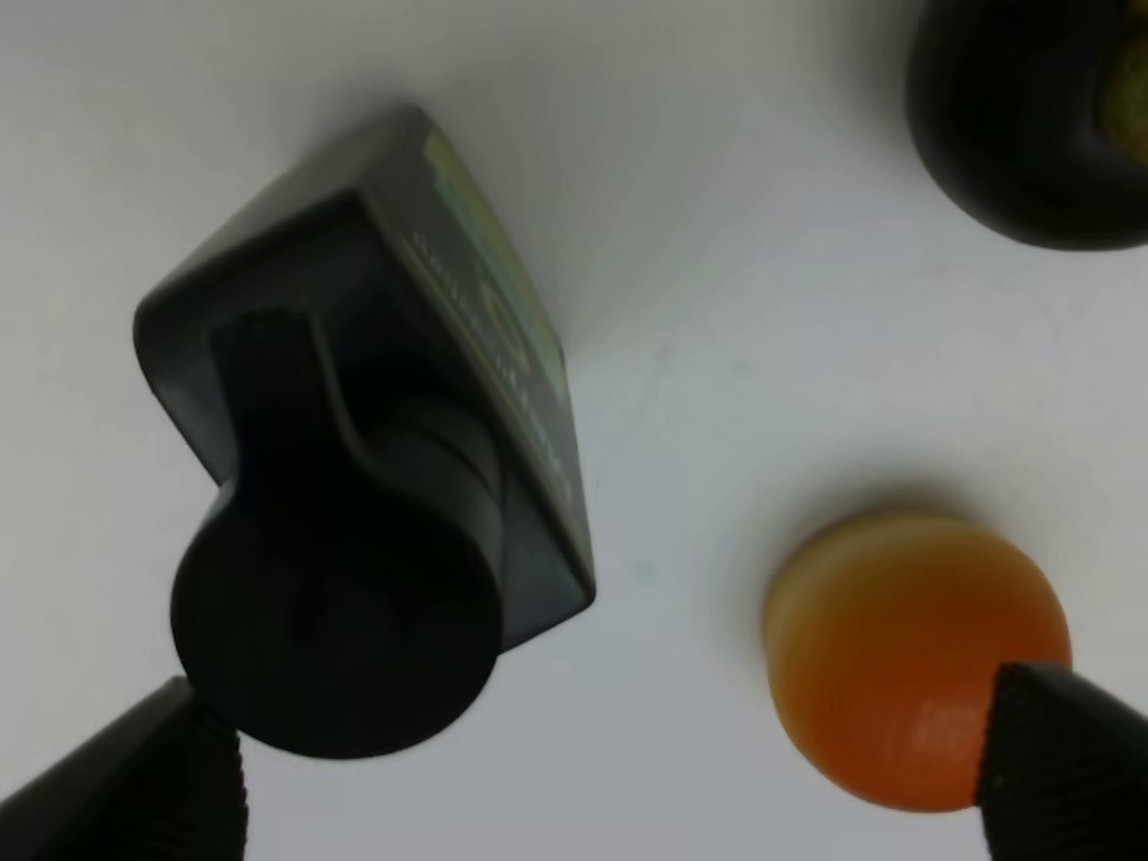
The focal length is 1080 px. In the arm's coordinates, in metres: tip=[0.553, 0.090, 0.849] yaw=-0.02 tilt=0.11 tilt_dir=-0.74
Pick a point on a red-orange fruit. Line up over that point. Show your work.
Red-orange fruit: at (906, 655)
Spot straight below the gripper: (587, 540)
Gap right in the image ≈ 0.069 m
Gap up in the image ≈ -0.060 m
Image right, in the arm's axes = (cos(yaw), sin(yaw)) = (cos(-0.02), sin(-0.02)) = (1.000, -0.020)
Image up, in the arm's axes = (-sin(yaw), cos(yaw)) = (0.020, 1.000)
Move = gap right × image right + gap up × image up = 0.069 × (1.000, -0.020) + (-0.060) × (0.020, 1.000) = (0.068, -0.061) m
Goal = tip + move = (0.553, 0.090) + (0.068, -0.061) = (0.621, 0.029) m
Length of the move = √(0.068² + (-0.061)²) = 0.091 m
Already lined up (within 0.02 m)? 0.091 ≥ 0.02, so no
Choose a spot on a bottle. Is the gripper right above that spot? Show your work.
Bottle: at (386, 384)
Spot straight below the gripper: (587, 540)
Gap right in the image ≈ -0.026 m
Gap up in the image ≈ 0.024 m
Image right, in the arm's axes = (cos(yaw), sin(yaw)) = (cos(-0.02), sin(-0.02)) = (1.000, -0.020)
Image up, in the arm's axes = (-sin(yaw), cos(yaw)) = (0.020, 1.000)
Move = gap right × image right + gap up × image up = -0.026 × (1.000, -0.020) + 0.024 × (0.020, 1.000) = (-0.026, 0.025) m
Goal = tip + move = (0.553, 0.090) + (-0.026, 0.025) = (0.527, 0.115) m
Length of the move = √((-0.026)² + 0.025²) = 0.036 m
Lined up (within 0.02 m)? 0.036 ≥ 0.02, so no
